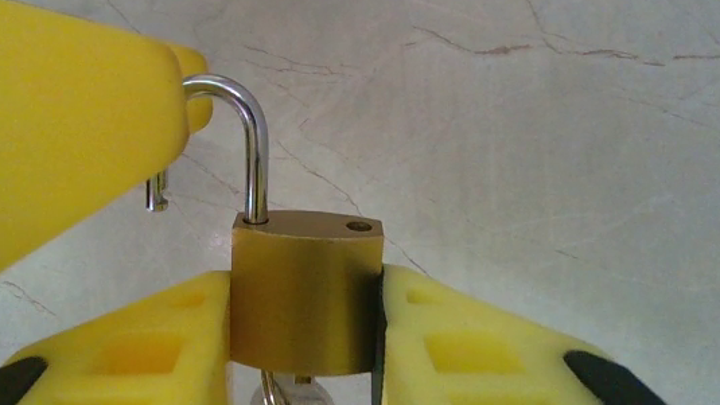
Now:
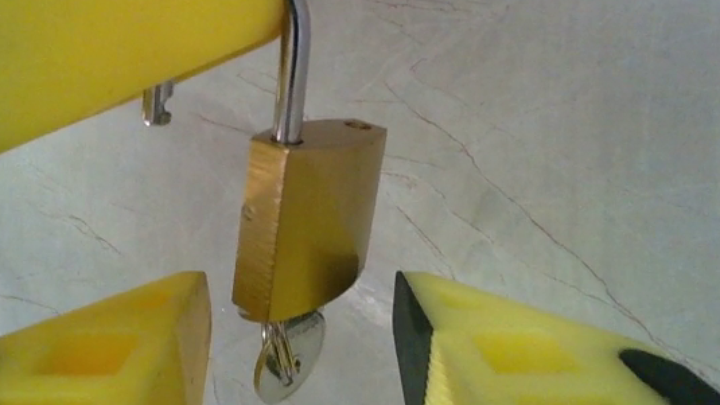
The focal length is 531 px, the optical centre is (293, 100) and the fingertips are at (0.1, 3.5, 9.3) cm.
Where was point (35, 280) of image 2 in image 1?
out of view
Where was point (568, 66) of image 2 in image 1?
[427, 121]
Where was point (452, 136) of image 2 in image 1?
[338, 187]
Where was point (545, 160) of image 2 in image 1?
[416, 205]
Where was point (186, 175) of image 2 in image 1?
[110, 235]
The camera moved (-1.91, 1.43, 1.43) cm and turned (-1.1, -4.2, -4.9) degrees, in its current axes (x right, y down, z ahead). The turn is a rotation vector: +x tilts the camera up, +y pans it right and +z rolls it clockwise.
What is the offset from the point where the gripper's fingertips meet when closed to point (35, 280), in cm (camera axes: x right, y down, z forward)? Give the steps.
Same point in image 1: out of view, so can't triangulate
Estimated depth: about 22.2 cm
Right of the camera = (x - centre x) * depth / focal length = (35 - 293) * 22.2 / 531 = -10.8 cm
Down from the camera = (y - centre y) * depth / focal length = (280 - 100) * 22.2 / 531 = 7.5 cm
From the fingertips = (right, down, depth) - fingertips = (-10.8, 7.5, 22.2) - (0.1, 3.5, 9.3) = (-10.9, 4.0, 12.9) cm
Would the fingertips close on that exact spot? no
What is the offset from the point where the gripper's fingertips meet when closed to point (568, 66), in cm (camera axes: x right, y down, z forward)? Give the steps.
Same point in image 1: (427, 121)
Lens distortion: small
Corrected for the turn = (427, 121) rotated by (1.1, 4.2, 4.9) degrees = (467, 124)
Disparity in x = 467 - 568 = -101 px
Pixels from centre = 467 - 293 = 174 px
Depth = (focal length * move right - pixels from centre * move ahead) / disparity = (531 * (-1.91) - 174 * 1.43) / (-101) = (-1014.21 - 248.82) / (-101) = -1263.03 / (-101) = 12.5 cm
Right of the camera = (x - centre x) * depth / focal length = (568 - 293) * 12.5 / 531 = 6.5 cm
Down from the camera = (y - centre y) * depth / focal length = (66 - 100) * 12.5 / 531 = -0.8 cm
From the fingertips = (right, down, depth) - fingertips = (6.5, -0.8, 12.5) - (0.1, 3.5, 9.3) = (6.4, -4.3, 3.2) cm
Would the fingertips close on that exact spot? no
